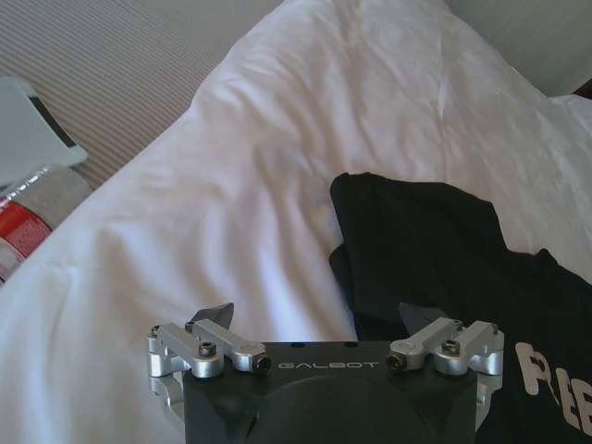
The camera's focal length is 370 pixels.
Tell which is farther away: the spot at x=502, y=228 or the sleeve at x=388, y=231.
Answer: the spot at x=502, y=228
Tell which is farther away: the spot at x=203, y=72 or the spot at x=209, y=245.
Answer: the spot at x=203, y=72
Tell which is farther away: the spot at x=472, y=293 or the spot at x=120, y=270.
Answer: the spot at x=472, y=293
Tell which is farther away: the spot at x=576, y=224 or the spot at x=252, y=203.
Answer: the spot at x=576, y=224
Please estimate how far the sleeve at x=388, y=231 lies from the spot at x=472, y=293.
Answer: 10.7 cm
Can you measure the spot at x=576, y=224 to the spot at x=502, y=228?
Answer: 30.2 cm
